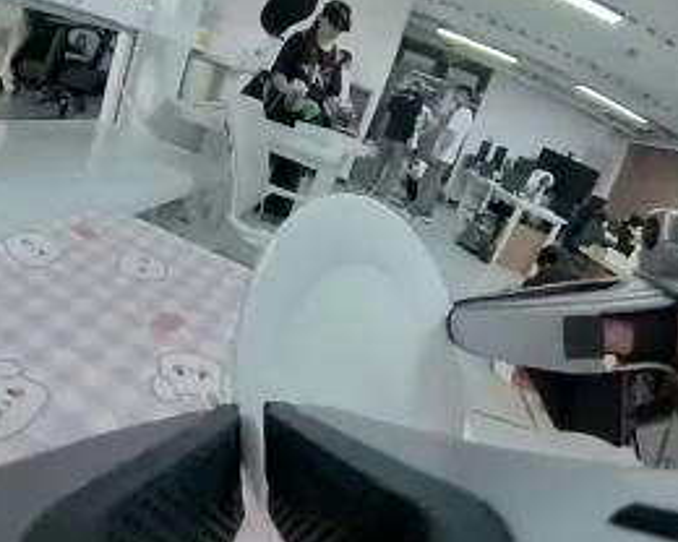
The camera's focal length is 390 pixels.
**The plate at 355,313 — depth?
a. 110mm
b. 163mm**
b

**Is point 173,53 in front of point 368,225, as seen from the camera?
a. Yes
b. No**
b

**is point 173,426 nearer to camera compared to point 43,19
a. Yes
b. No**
a

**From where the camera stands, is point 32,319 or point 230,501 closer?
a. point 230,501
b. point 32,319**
a

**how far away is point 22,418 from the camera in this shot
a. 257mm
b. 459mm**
a

